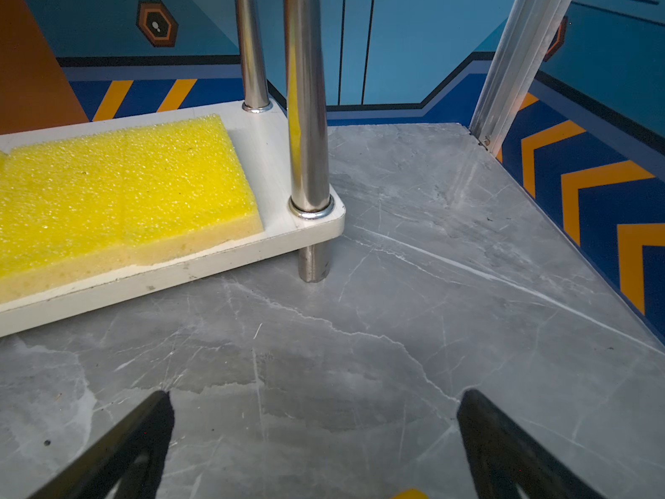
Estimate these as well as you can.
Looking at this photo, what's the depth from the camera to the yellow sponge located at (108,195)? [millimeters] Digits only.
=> 152
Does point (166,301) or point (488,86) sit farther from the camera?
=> point (488,86)
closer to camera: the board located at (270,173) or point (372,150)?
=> board located at (270,173)
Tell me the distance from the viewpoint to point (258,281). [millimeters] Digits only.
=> 225
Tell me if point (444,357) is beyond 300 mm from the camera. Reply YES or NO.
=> NO
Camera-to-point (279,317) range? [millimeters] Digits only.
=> 206
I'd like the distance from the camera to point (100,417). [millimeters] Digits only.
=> 160
